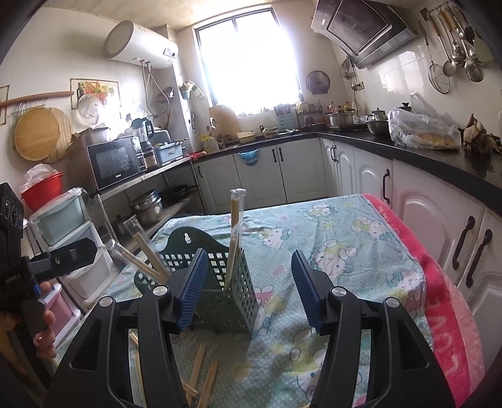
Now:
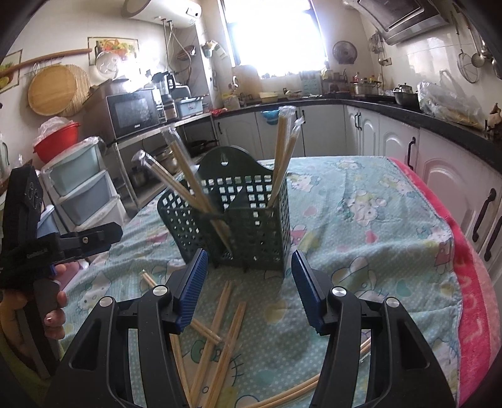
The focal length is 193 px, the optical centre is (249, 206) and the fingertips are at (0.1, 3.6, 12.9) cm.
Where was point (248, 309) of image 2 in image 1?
[219, 368]
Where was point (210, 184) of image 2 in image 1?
[179, 258]
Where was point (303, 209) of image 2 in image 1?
[272, 269]
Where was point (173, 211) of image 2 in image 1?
[146, 285]
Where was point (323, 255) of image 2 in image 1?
[287, 317]
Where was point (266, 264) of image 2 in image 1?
[234, 329]
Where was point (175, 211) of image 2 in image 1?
[148, 286]
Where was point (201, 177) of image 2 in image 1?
[170, 252]
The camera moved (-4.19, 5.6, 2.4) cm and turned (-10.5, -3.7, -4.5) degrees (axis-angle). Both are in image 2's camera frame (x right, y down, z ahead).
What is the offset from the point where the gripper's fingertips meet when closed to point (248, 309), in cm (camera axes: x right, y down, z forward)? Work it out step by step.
Match in image 1: (219, 368)
Lens distortion: too large to triangulate
Depth ~ 21.1 cm
Right of the camera ~ -0.1 cm
Down from the camera ~ 12.6 cm
Offset = (right, down, depth) - fingertips = (-0.1, 12.6, 21.1) - (0.1, 3.6, 12.9) = (-0.2, 9.0, 8.2) cm
Is that point where the fingertips would close? no
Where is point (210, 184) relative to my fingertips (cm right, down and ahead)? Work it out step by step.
Match in image 1: (179, 258)
Lens distortion: too large to triangulate
Depth ~ 29.9 cm
Right of the camera = (x - centre x) * depth / focal length = (210 - 249) * 29.9 / 193 = -6.0 cm
Down from the camera = (y - centre y) * depth / focal length = (184 - 206) * 29.9 / 193 = -3.4 cm
Offset = (right, down, depth) - fingertips = (-6.0, -3.4, 29.9) - (0.1, 3.6, 12.9) = (-6.1, -7.0, 17.0) cm
Is that point where the fingertips would close? no
